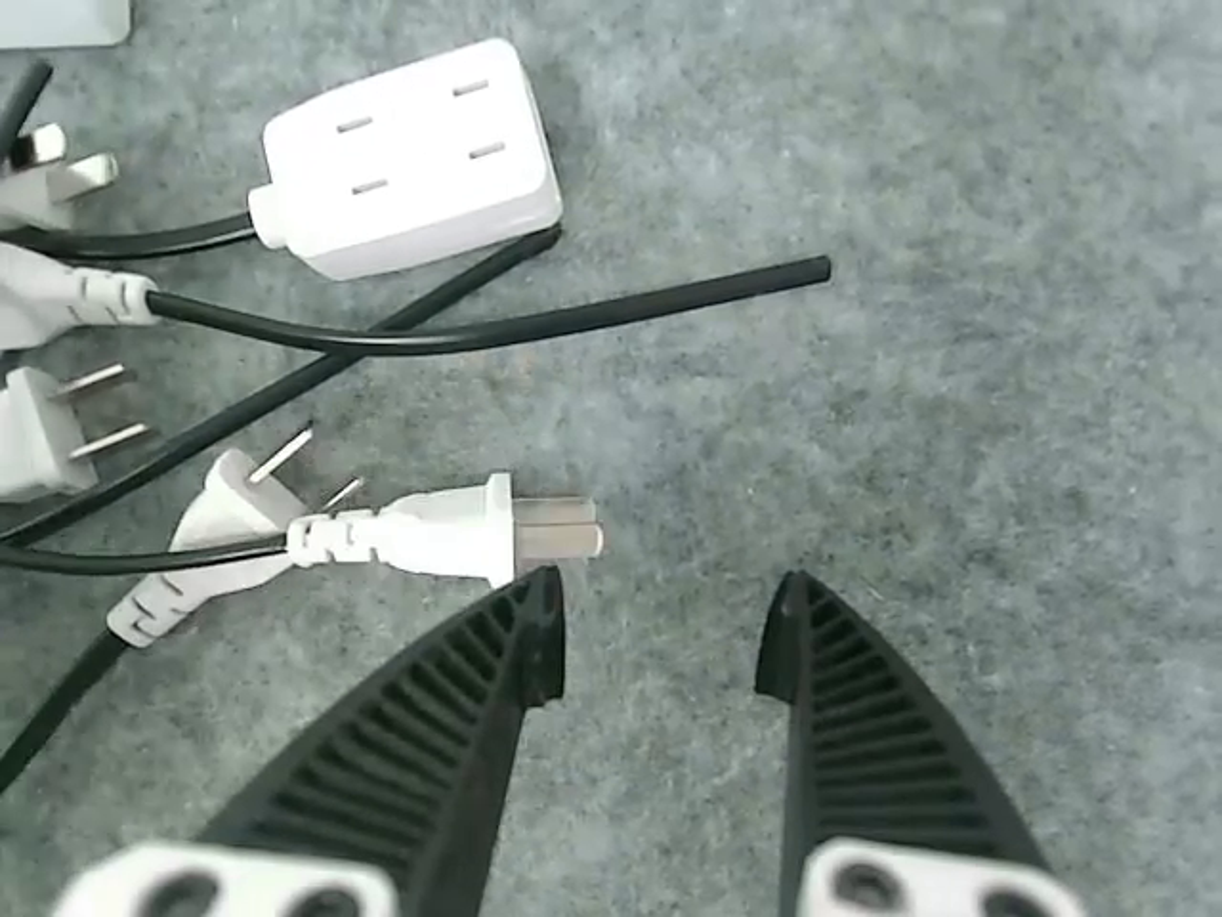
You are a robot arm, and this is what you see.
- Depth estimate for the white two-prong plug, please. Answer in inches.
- 5.9 inches
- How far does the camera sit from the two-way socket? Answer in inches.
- 6.0 inches
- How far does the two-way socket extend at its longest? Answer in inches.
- 2.3 inches
